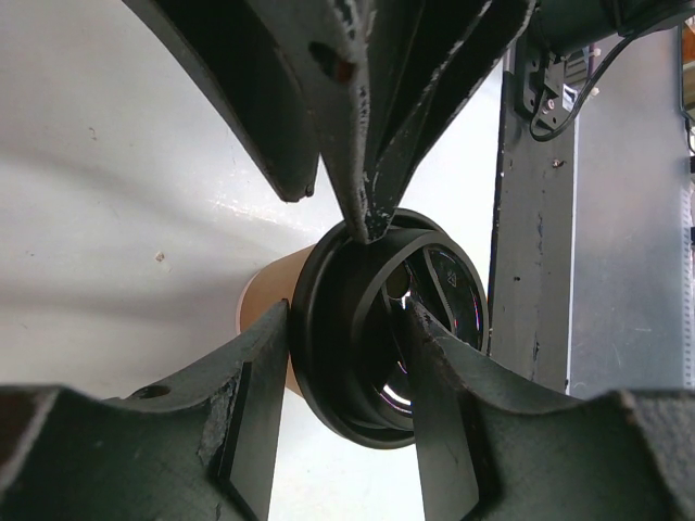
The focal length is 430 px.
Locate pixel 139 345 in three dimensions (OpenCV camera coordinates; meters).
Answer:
(-0.095, 0.037, 0.190)

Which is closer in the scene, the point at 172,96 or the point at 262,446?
the point at 262,446

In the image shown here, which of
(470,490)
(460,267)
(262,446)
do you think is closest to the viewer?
(470,490)

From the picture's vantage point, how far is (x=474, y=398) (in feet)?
0.227

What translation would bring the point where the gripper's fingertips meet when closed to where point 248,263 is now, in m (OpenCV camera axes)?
(-0.052, -0.018, 0.074)

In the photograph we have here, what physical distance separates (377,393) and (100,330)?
0.412 ft

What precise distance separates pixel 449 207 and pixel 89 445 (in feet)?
0.991

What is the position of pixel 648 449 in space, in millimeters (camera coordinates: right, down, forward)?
(23, 14, 32)

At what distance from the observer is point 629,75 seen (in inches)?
21.54

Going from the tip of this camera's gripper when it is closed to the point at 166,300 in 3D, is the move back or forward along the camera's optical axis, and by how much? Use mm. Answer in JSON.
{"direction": "forward", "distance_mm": 48}

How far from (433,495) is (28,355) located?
0.162 m

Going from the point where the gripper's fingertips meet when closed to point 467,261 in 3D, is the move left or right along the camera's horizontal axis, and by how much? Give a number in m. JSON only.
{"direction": "right", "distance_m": 0.046}

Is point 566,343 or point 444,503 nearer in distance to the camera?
point 444,503

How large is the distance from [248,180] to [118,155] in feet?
0.203

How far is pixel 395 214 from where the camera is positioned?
0.528 feet

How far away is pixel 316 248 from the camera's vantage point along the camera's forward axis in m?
0.146

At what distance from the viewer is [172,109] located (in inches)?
8.06

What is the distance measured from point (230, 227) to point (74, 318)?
80 mm

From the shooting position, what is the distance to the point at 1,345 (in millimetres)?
161

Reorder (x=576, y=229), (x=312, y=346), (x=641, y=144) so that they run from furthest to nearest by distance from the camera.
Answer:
(x=641, y=144) → (x=576, y=229) → (x=312, y=346)

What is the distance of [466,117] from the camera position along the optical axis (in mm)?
341

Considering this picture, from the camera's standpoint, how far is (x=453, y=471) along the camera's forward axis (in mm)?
79

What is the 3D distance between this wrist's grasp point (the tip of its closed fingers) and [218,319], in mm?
90

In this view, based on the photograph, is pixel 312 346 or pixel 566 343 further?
pixel 566 343

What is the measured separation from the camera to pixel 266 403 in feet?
0.346

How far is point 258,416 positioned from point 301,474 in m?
0.157

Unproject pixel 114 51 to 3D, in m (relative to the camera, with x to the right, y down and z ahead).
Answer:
(-0.108, -0.097, 0.191)
